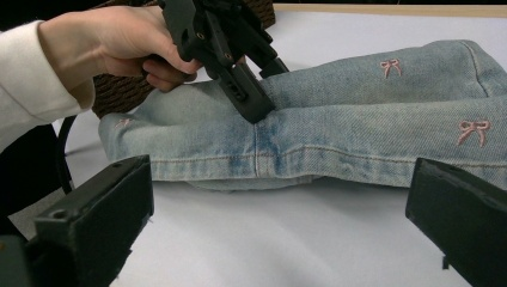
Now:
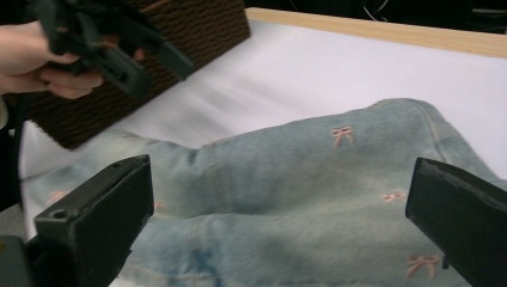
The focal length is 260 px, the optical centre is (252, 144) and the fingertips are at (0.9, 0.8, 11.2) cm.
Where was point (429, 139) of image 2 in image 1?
[472, 71]
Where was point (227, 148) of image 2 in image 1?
[281, 79]
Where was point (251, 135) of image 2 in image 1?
[303, 69]
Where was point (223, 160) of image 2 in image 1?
[277, 89]
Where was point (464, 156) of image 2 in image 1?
[504, 86]
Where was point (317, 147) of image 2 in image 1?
[367, 77]
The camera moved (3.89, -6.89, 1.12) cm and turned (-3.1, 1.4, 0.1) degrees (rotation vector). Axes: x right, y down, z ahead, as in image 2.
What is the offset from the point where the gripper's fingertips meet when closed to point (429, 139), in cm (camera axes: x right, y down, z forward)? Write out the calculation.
Match in image 1: (472, 71)
Lens distortion: small
With the camera's turn undone = (472, 71) rotated by (3.1, -1.4, -0.1) degrees = (465, 57)
Parallax in y = 57 - 139 = -82 px
Pixels from centre = 57 - 144 = -87 px
Depth = (focal length * move down - pixels from centre * move ahead) / parallax = (260 * (-6.89) - (-87) * 1.12) / (-82) = (-1791.4 - (-97.44)) / (-82) = -1693.96 / (-82) = 20.7 cm
Right of the camera ~ 14.3 cm
Down from the camera ~ -0.4 cm
From the fingertips = (right, down, depth) - fingertips = (14.3, -0.4, 20.7) - (0.9, 0.8, 11.2) = (13.4, -1.2, 9.5) cm
If I closed now, would that point be between the fingertips? no
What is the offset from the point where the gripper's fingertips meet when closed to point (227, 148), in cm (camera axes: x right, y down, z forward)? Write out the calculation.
Match in image 1: (281, 79)
Lens distortion: small
With the camera's turn undone = (281, 79) rotated by (3.1, -1.4, -0.1) degrees = (275, 64)
Parallax in y = 64 - 148 = -84 px
Pixels from centre = 64 - 144 = -80 px
Depth = (focal length * move down - pixels from centre * move ahead) / parallax = (260 * (-6.89) - (-80) * 1.12) / (-84) = (-1791.4 - (-89.6)) / (-84) = -1701.8 / (-84) = 20.3 cm
Right of the camera = (x - centre x) * depth / focal length = (227 - 252) * 20.3 / 260 = -2.0 cm
Down from the camera = (y - centre y) * depth / focal length = (148 - 144) * 20.3 / 260 = 0.3 cm
From the fingertips = (right, down, depth) - fingertips = (-2.0, 0.3, 20.3) - (0.9, 0.8, 11.2) = (-2.9, -0.5, 9.1) cm
If I closed now, would that point be between the fingertips? no
